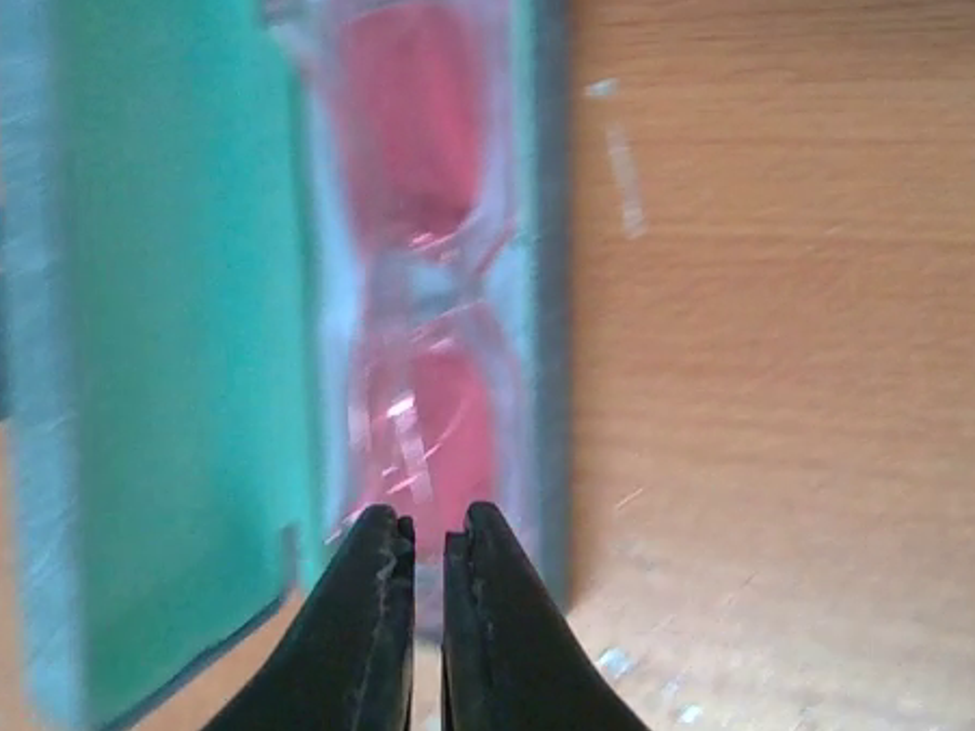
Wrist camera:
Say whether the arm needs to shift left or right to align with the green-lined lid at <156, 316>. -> left
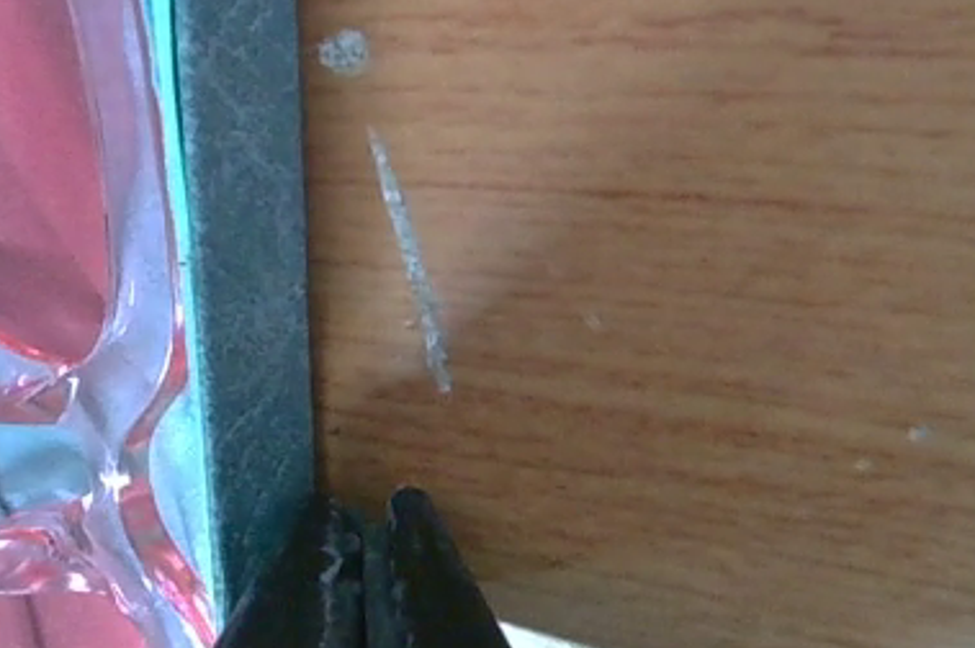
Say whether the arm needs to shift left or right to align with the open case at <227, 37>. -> left
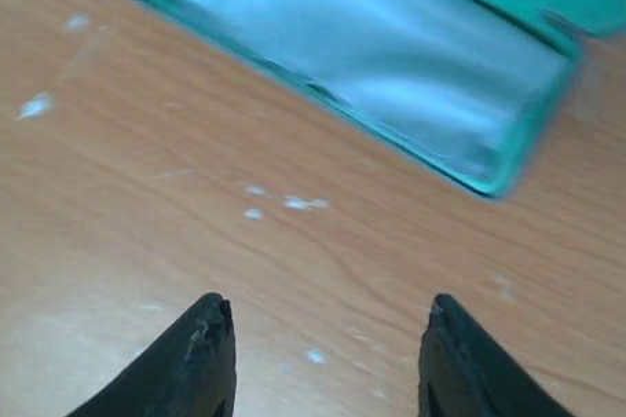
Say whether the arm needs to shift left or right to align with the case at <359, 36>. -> right
